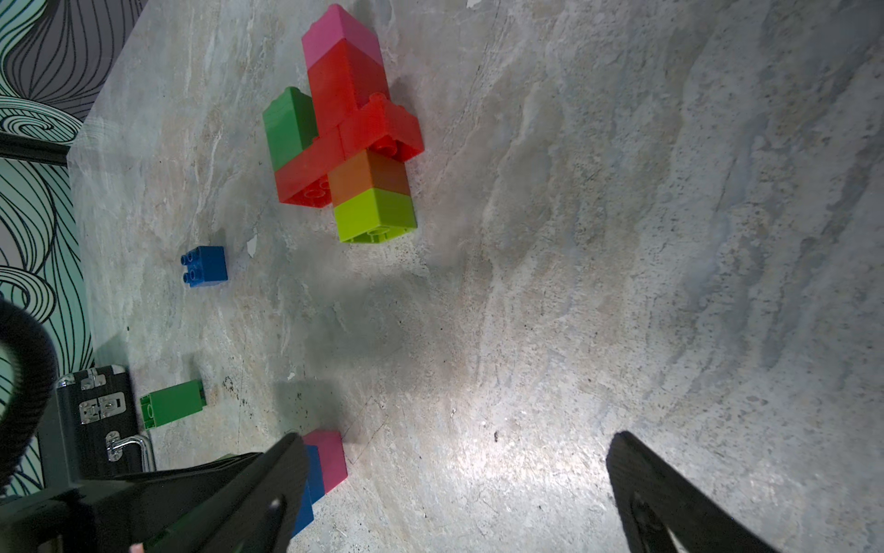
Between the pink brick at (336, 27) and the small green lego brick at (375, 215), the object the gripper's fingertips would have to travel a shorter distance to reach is the small green lego brick.
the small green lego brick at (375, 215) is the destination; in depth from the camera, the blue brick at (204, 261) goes closer
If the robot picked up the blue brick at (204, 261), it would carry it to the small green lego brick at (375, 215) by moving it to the right in the frame.
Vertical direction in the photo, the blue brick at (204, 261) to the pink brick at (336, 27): up.
